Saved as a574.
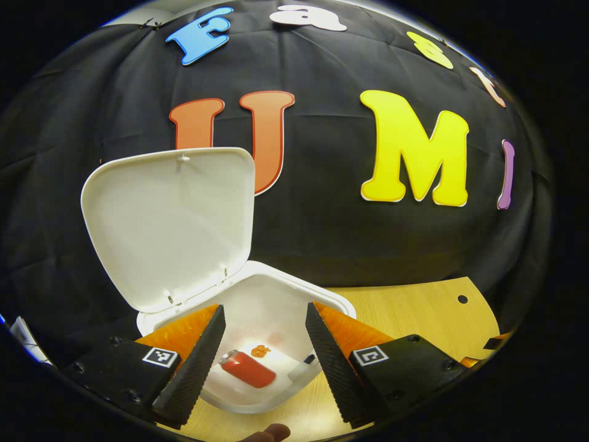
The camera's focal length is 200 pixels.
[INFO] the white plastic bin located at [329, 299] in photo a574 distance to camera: 20.4 centimetres
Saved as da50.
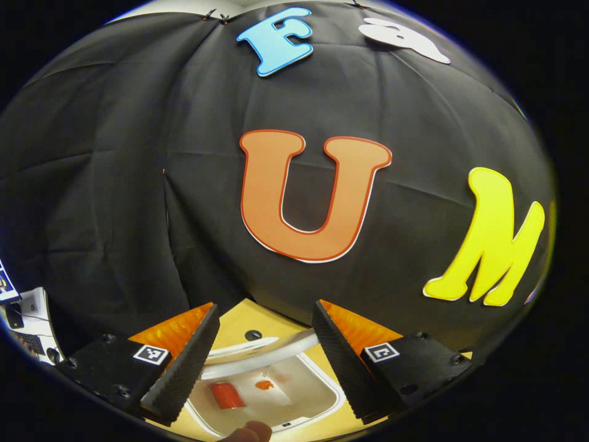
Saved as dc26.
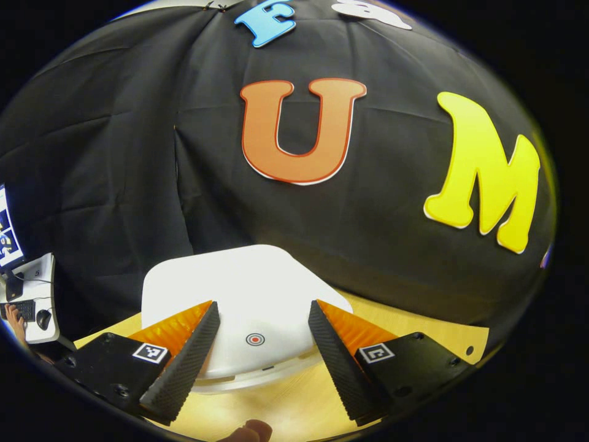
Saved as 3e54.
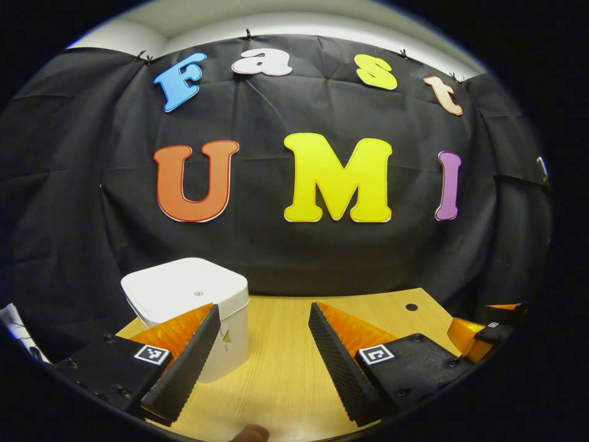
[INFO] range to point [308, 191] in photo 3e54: 55.5 centimetres
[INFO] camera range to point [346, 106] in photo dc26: 32.0 centimetres
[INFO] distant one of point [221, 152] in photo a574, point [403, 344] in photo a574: point [221, 152] in photo a574
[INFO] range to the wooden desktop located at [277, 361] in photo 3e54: 37.3 centimetres
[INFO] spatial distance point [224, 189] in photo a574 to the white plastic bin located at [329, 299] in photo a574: 18.4 centimetres
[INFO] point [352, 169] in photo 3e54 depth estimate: 55.0 centimetres
